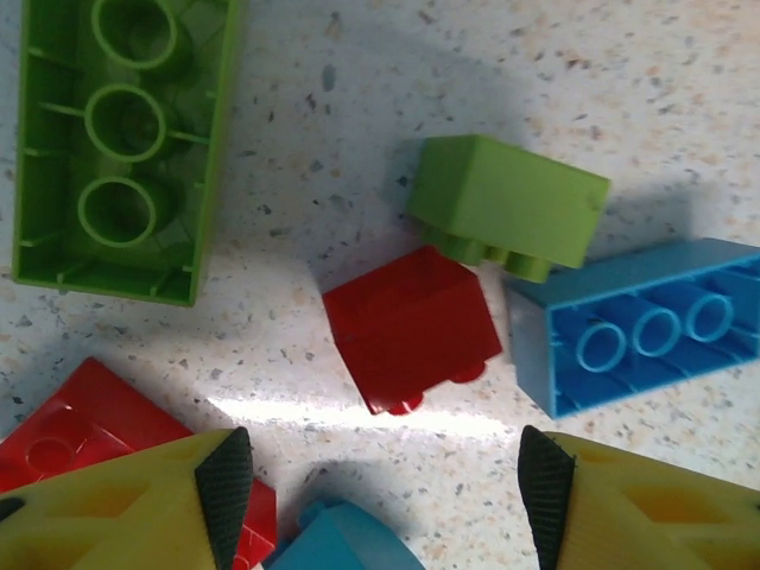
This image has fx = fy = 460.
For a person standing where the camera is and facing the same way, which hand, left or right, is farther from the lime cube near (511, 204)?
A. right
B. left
B
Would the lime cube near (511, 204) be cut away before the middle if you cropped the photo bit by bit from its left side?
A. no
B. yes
A
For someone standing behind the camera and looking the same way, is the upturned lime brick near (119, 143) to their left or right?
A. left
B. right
A
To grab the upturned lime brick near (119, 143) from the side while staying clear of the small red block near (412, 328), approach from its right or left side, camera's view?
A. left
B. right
A
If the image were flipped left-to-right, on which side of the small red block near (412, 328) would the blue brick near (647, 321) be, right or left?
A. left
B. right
A
